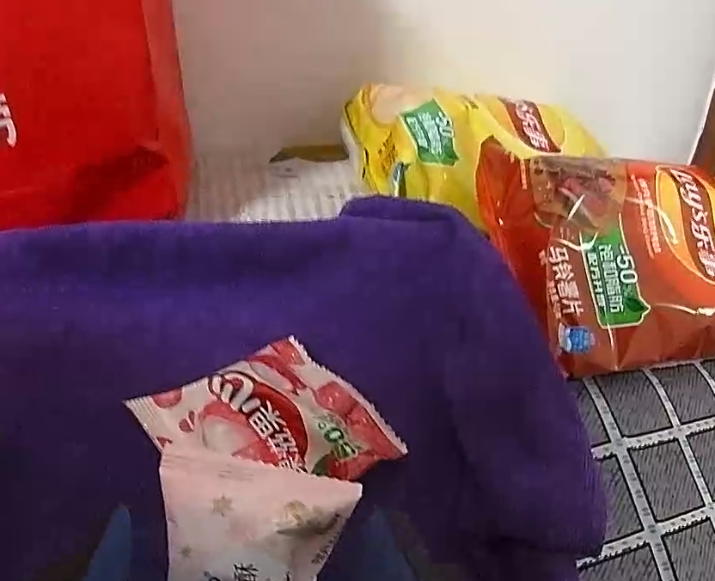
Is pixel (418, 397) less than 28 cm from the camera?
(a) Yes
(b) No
a
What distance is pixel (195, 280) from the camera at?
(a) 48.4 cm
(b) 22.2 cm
b
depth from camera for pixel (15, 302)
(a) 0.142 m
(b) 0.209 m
b
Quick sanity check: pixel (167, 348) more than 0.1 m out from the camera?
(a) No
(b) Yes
b
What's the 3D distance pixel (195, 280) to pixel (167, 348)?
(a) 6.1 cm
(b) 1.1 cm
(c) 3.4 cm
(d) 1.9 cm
c
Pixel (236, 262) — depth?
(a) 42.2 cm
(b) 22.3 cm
b
